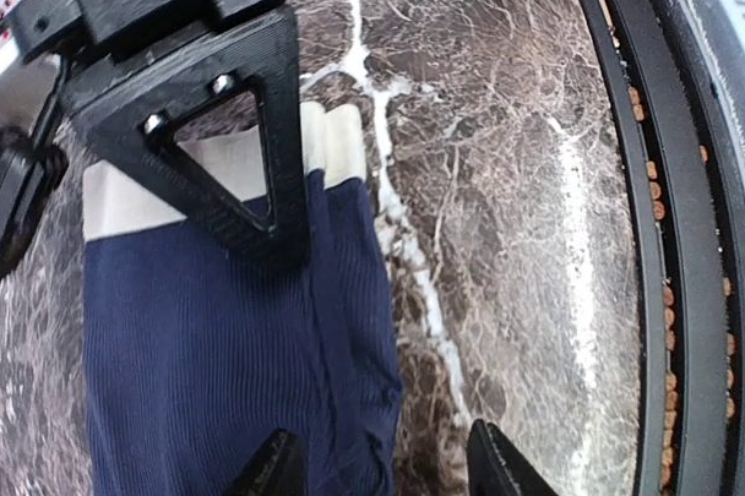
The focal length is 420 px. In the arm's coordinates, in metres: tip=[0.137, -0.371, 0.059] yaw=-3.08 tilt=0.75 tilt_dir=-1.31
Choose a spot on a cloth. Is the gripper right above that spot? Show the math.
Cloth: pixel (210, 355)
Going straight down, the gripper lands at: (409, 417)
Gap right in the picture ≈ -0.078 m
Gap up in the picture ≈ 0.021 m
Picture right, in the arm's axes = (cos(yaw), sin(yaw)) = (cos(-3.08), sin(-3.08)) = (-0.998, -0.062)
Picture up, in the arm's axes = (-sin(yaw), cos(yaw)) = (0.062, -0.998)
Move = gap right × picture right + gap up × picture up = -0.078 × (-0.998, -0.062) + 0.021 × (0.062, -0.998) = (0.079, -0.016) m
New position = tip + move = (0.137, -0.371) + (0.079, -0.016) = (0.216, -0.387) m
Distance to move = √(0.079² + (-0.016)²) = 0.081 m
Lined up (within 0.02 m)? 0.081 ≥ 0.02, so no
